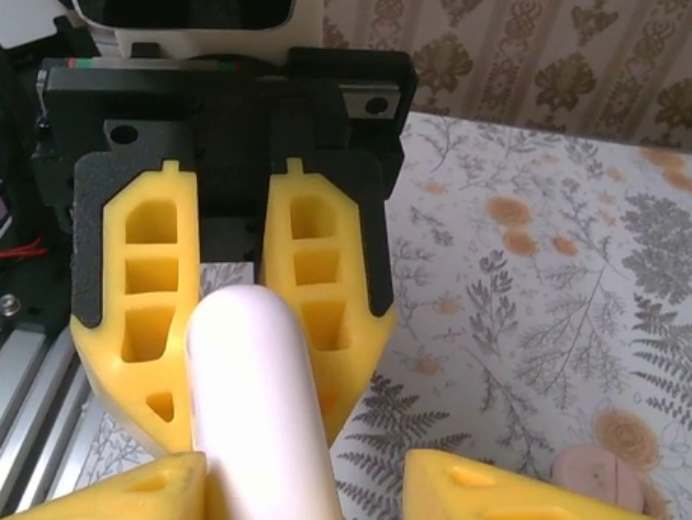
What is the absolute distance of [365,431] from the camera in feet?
1.18

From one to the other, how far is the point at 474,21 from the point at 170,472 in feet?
2.13

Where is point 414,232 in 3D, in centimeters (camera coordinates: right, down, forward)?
(5.5, -2.3, 49.4)

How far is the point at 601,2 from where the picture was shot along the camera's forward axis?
0.62 m

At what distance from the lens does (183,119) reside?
0.14 metres

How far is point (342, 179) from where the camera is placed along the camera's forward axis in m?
0.14

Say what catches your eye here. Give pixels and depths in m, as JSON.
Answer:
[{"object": "case", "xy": [262, 454], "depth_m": 0.089}, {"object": "pinkish disc", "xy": [603, 473], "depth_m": 0.339}]

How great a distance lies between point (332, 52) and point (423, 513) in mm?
120

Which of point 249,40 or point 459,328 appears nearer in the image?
point 249,40

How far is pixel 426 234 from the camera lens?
19.46 inches

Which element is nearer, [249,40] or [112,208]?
[112,208]

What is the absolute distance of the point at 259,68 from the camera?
0.15 metres

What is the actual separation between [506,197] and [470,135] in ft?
0.33

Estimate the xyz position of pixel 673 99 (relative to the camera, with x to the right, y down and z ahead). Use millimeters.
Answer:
(373, -184, 696)

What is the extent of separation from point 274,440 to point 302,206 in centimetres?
6.2

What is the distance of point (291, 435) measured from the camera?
91 mm

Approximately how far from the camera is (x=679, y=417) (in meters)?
0.40

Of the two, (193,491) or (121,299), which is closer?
(193,491)
